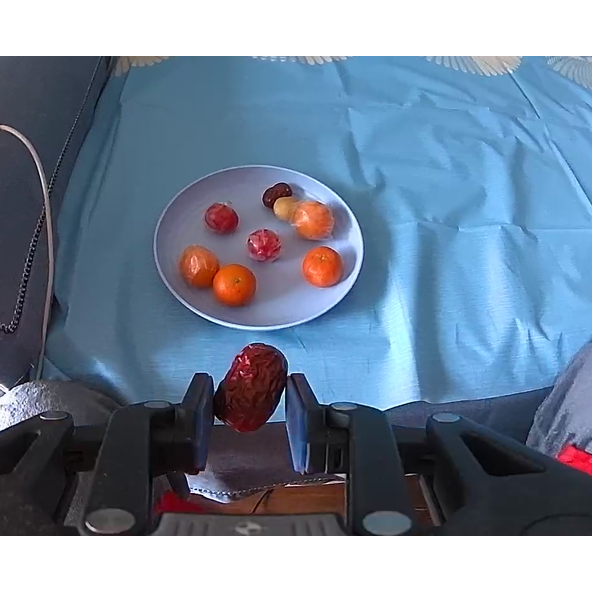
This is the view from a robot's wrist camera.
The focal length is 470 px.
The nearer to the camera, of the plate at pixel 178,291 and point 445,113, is the plate at pixel 178,291.
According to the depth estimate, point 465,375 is 16.0 inches from the camera.
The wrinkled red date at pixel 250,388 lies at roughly 5.4 inches from the camera.
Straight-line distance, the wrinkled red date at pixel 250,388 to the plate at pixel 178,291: 11.0 inches.
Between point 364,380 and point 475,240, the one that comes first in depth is point 364,380.
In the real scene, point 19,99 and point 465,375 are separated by 20.1 inches, point to point.
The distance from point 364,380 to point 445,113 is 16.4 inches.
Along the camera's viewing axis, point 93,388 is 14.4 inches out.
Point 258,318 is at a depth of 16.2 inches.
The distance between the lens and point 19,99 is 15.1 inches.
